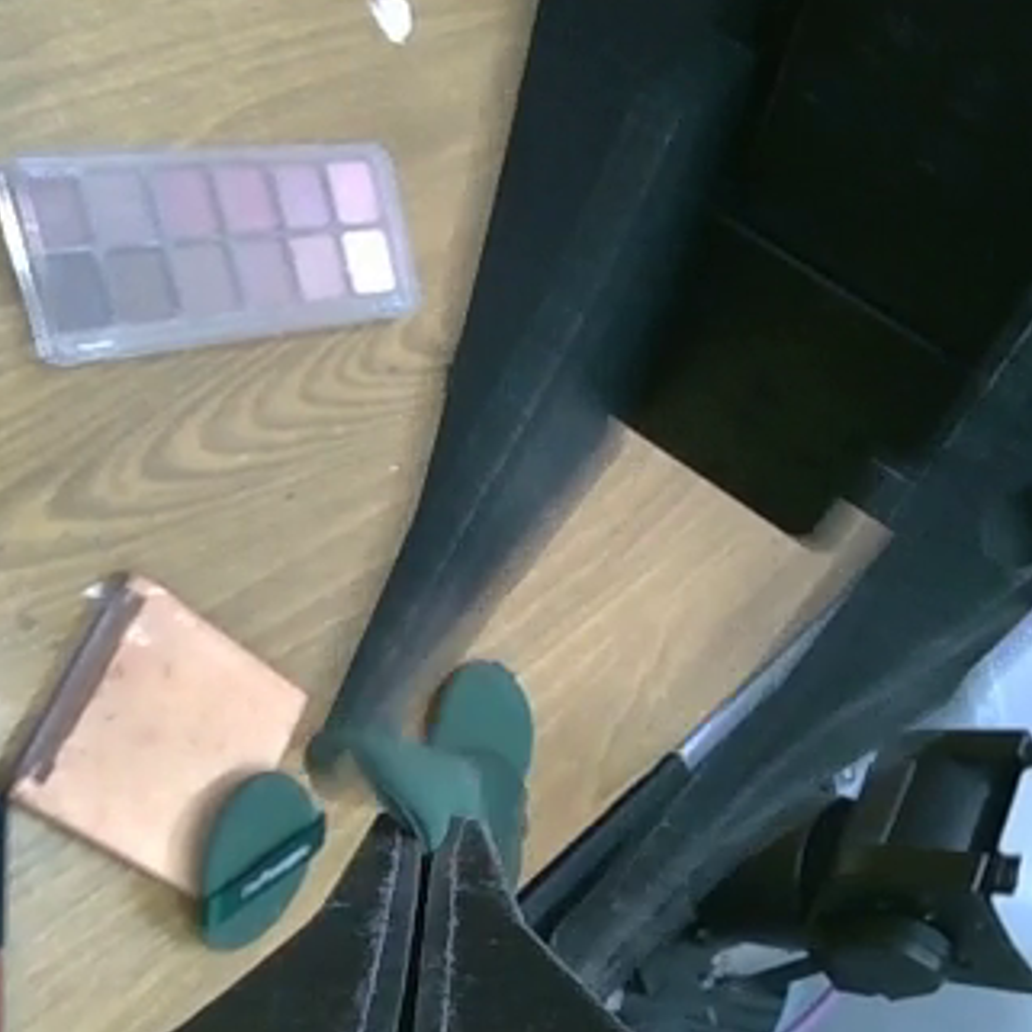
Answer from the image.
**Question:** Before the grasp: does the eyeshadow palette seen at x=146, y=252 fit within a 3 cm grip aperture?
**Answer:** No

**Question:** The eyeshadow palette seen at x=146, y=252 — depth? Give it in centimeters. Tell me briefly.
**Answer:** Its depth is about 33.7 cm.

